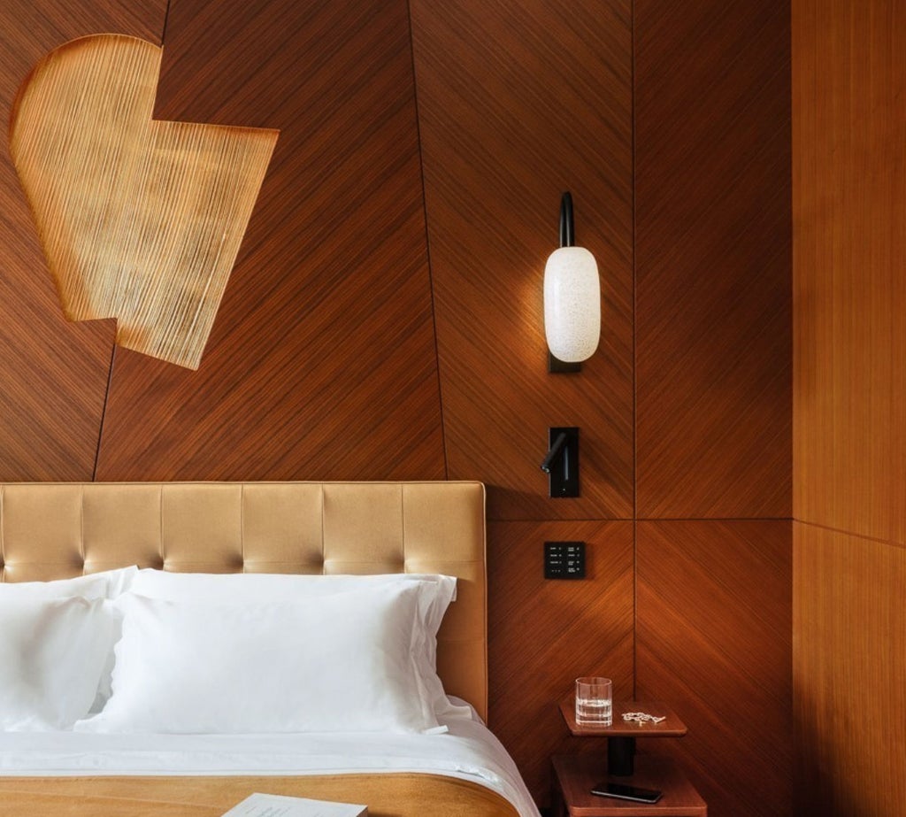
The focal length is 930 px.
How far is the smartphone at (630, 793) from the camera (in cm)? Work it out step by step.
Edge pixels: (592, 787), (661, 797)
Actual size across the view ≈ 17.3 cm
Apparent size = √((661 - 592)² + (797 - 787)²) = 70 px
Depth = focal length · actual size / apparent size = 930 · 17.3 / 70 = 229.8 cm
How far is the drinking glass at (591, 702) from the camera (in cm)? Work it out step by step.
Edge pixels: (593, 677), (593, 726)
Actual size across the view ≈ 13.0 cm
Apparent size = 726 - 677 = 49 px
Depth = focal length · actual size / apparent size = 930 · 13.0 / 49 = 246.7 cm
